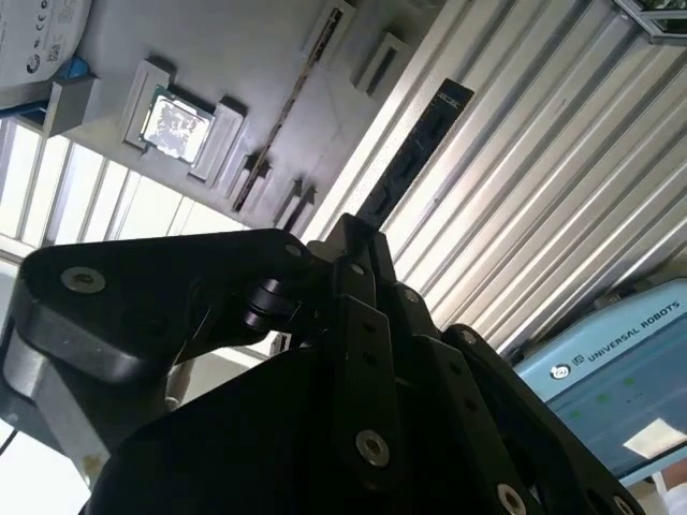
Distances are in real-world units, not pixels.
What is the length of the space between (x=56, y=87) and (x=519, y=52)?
268mm

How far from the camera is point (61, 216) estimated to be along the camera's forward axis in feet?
1.006

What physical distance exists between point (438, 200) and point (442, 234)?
0.029 m

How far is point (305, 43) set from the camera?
250 millimetres

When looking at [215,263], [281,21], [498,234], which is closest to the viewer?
[215,263]

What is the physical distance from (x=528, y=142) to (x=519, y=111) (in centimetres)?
2.4

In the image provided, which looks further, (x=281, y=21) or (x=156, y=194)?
(x=156, y=194)

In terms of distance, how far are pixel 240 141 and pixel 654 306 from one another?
0.334m

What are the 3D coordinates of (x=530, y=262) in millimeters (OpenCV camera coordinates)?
(152, 4, 342)

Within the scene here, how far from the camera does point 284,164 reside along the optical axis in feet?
0.938

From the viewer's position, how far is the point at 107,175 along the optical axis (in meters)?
0.293

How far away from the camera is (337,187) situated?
30.2cm

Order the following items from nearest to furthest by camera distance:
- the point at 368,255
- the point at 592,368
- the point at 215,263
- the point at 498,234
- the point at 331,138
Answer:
the point at 215,263 < the point at 368,255 < the point at 331,138 < the point at 498,234 < the point at 592,368

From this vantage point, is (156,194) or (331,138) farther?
(156,194)

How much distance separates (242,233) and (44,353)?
0.167ft

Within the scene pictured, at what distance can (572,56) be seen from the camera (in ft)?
0.871

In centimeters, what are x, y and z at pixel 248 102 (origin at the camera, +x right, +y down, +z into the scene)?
(-5.9, -9.7, 26.5)

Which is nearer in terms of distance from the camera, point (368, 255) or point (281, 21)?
point (368, 255)

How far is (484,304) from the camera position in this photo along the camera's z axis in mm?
361

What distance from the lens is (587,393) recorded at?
374 millimetres

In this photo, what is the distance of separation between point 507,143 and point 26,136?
32.4 cm

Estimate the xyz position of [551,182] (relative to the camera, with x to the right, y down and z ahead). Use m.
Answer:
(0.152, -0.054, 0.307)

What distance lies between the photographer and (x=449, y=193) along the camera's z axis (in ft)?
1.015
